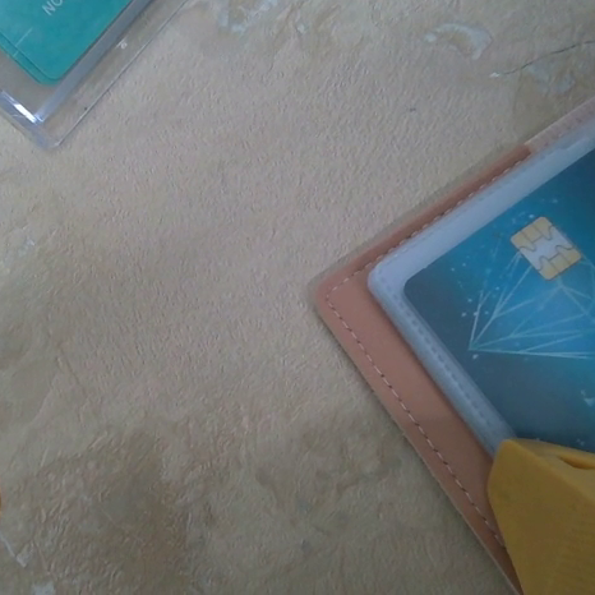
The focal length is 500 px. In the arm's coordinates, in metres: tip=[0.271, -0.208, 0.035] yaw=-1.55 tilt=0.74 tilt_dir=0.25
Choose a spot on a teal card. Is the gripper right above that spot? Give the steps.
Teal card: pixel (47, 21)
Spot straight below the gripper: (255, 459)
Gap right in the image ~ -0.051 m
Gap up in the image ~ 0.108 m
Image right, in the arm's axes = (cos(yaw), sin(yaw)) = (cos(-1.55), sin(-1.55)) = (0.021, -1.000)
Image up, in the arm's axes = (-sin(yaw), cos(yaw)) = (1.000, 0.021)
Move = gap right * image right + gap up * image up = -0.051 * (0.021, -1.000) + 0.108 * (1.000, 0.021) = (0.107, 0.053) m
New position = tip + move = (0.271, -0.208) + (0.107, 0.053) = (0.378, -0.155) m
Distance to move = sqrt(0.107**2 + 0.053**2) = 0.119 m
Lined up (within 0.02 m)? 0.119 >= 0.02, so no
